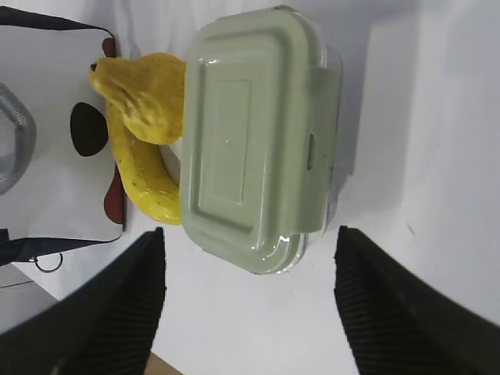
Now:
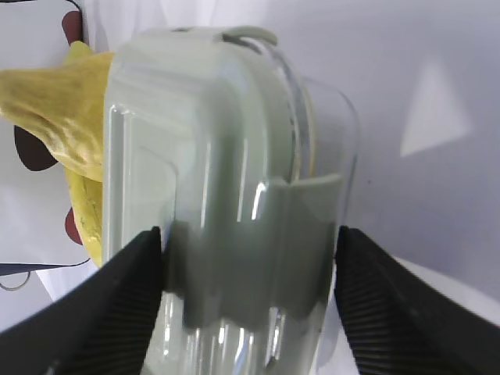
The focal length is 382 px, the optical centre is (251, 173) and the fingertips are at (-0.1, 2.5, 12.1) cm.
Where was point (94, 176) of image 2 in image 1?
[155, 137]
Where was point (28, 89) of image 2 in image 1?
[119, 69]
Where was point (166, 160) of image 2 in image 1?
[241, 80]
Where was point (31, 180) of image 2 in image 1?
[81, 163]
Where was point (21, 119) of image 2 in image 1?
[111, 91]
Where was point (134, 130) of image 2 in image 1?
[215, 73]
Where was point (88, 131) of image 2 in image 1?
[156, 101]
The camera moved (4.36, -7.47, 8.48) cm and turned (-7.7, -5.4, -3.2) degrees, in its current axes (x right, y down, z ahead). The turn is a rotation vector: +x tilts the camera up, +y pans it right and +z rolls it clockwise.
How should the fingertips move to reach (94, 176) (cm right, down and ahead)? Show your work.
In image 1: (155, 137)
Lens distortion: small
Corrected for the turn = (155, 137) rotated by (7.7, 5.4, 3.2) degrees = (194, 81)
Parallax in x = 194 - 94 = 100 px
Pixels from centre = 194 - 251 = -57 px
Depth = (focal length * move right - pixels from centre * move ahead) / parallax = (382 * 4.36 - (-57) * 8.48) / 100 = (1665.52 - (-483.36)) / 100 = 2148.88 / 100 = 21.5 cm
Right of the camera = (x - centre x) * depth / focal length = (94 - 251) * 21.5 / 382 = -8.8 cm
Down from the camera = (y - centre y) * depth / focal length = (176 - 173) * 21.5 / 382 = 0.2 cm
From the fingertips = (right, down, depth) - fingertips = (-8.8, 0.2, 21.5) - (-0.1, 2.5, 12.1) = (-8.7, -2.3, 9.4) cm
Between the fingers? no
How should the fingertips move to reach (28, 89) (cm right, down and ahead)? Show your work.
In image 1: (119, 69)
Lens distortion: small
Corrected for the turn = (119, 69) rotated by (7.7, 5.4, 3.2) degrees = (160, 9)
Parallax in x = 160 - 28 = 132 px
Pixels from centre = 160 - 251 = -91 px
Depth = (focal length * move right - pixels from centre * move ahead) / parallax = (382 * 4.36 - (-91) * 8.48) / 132 = (1665.52 - (-771.68)) / 132 = 2437.2 / 132 = 18.5 cm
Right of the camera = (x - centre x) * depth / focal length = (28 - 251) * 18.5 / 382 = -10.8 cm
Down from the camera = (y - centre y) * depth / focal length = (89 - 173) * 18.5 / 382 = -4.1 cm
From the fingertips = (right, down, depth) - fingertips = (-10.8, -4.1, 18.5) - (-0.1, 2.5, 12.1) = (-10.7, -6.6, 6.4) cm
Between the fingers? no
